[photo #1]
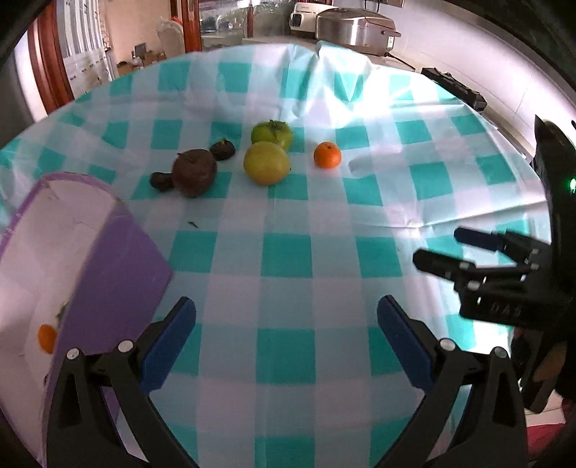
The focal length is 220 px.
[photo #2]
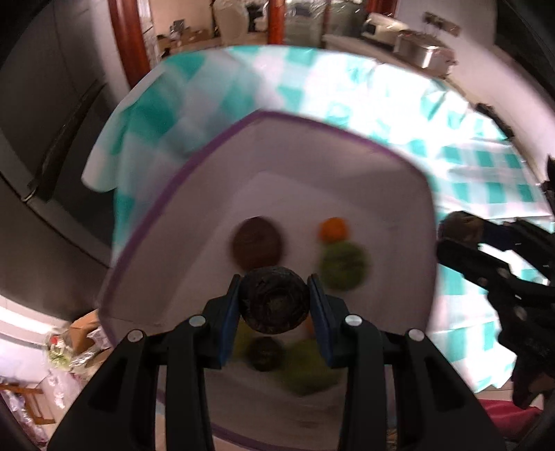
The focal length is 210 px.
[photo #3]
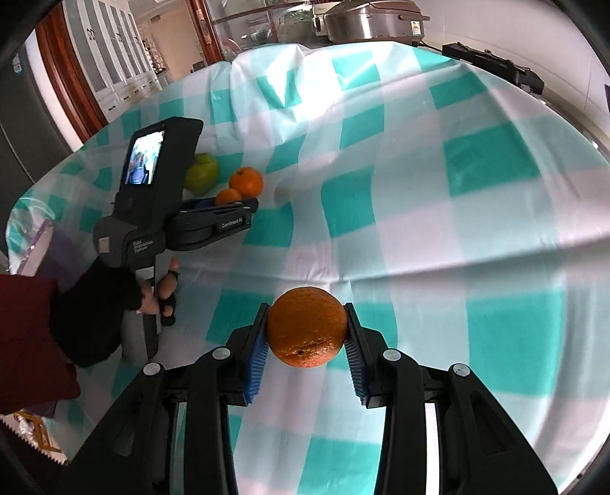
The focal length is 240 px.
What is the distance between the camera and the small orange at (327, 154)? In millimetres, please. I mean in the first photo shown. It's 319 millimeters away.
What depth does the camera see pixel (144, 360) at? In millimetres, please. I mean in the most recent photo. Somewhere near 164 millimeters.
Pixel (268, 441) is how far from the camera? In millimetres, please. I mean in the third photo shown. Maybe 136 millimeters.
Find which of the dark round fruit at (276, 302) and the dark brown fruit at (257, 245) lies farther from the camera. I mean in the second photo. the dark brown fruit
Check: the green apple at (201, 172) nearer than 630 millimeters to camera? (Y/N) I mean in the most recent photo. Y.
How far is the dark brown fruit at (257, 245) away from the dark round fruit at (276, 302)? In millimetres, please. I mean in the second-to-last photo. Roughly 125 millimeters in a straight line.
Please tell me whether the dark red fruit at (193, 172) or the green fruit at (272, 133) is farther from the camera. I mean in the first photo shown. I'd go with the green fruit.
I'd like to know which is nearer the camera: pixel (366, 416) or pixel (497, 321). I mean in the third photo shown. Closer: pixel (497, 321)
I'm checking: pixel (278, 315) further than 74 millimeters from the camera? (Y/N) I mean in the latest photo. Y.
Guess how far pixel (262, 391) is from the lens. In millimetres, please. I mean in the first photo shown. Roughly 170 millimeters from the viewpoint.
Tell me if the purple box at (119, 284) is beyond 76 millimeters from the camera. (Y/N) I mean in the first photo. Y.
